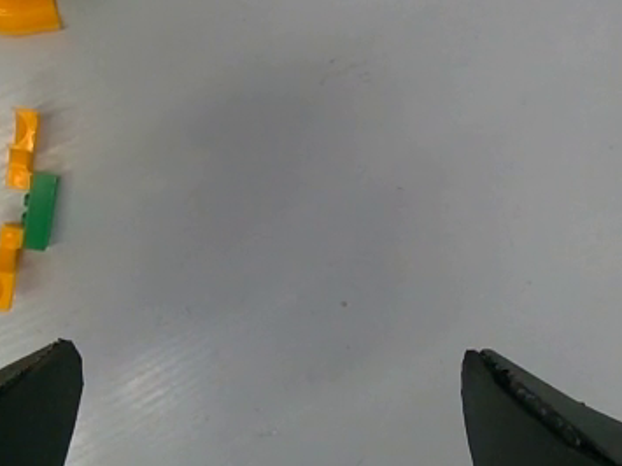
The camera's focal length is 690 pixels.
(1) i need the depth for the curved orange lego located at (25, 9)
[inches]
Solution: 10.9 inches
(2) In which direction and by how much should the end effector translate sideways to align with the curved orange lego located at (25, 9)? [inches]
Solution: 4.2 inches to the left
